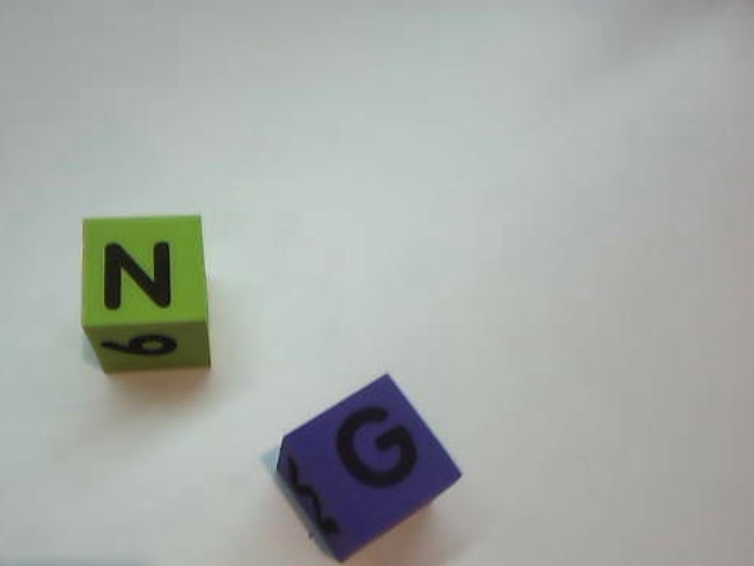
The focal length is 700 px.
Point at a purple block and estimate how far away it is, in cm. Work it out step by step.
Pixel: (366, 462)
Endpoints: (325, 410), (400, 522)
Size in the image = √((400 - 325)² + (522 - 410)²) = 135 px
Physical size ≈ 5.0 cm
Depth = focal length · physical size / size in the image = 700 · 5.0 / 135 = 25.9 cm
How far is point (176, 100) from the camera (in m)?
0.388
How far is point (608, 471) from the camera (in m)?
0.323
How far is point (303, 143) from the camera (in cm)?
38.2
